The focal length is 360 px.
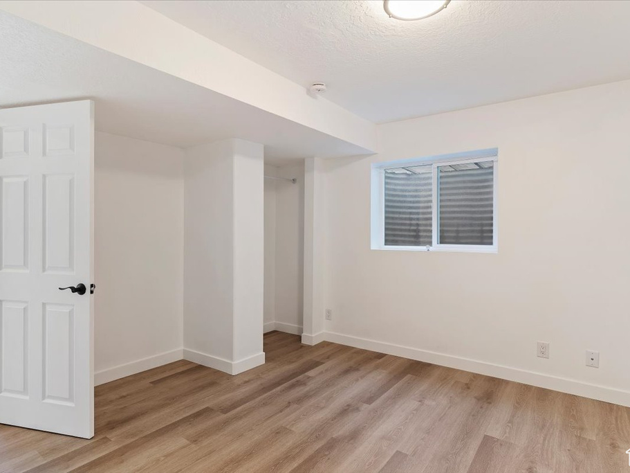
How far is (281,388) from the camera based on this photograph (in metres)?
3.02

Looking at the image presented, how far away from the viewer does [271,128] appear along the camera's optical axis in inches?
117

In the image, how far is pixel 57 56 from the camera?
1.73 m

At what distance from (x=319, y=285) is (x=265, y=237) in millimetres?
1005

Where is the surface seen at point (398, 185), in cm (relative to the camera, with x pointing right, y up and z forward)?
(95, 58, 415)

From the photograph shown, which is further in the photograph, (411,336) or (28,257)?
(411,336)

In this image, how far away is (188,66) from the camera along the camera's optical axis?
6.67ft

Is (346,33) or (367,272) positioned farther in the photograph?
(367,272)

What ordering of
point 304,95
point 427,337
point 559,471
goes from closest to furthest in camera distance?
point 559,471, point 304,95, point 427,337

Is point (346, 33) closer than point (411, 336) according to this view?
Yes

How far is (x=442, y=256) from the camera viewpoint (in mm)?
3606

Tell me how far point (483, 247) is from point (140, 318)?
336cm

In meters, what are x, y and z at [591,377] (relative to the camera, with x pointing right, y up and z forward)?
(2.17, -1.11, 2.93)

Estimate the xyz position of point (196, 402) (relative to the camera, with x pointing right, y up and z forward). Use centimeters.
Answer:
(-91, -127, 274)

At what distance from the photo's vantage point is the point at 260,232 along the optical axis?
362 centimetres

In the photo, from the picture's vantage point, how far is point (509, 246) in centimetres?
327

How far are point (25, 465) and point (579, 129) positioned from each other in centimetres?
438

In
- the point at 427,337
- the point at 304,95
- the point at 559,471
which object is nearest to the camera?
the point at 559,471

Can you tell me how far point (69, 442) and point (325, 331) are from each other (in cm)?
276

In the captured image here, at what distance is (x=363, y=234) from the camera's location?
13.5ft

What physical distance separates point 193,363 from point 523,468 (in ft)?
9.29

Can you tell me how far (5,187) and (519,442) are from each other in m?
3.69

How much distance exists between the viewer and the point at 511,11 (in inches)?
75.2
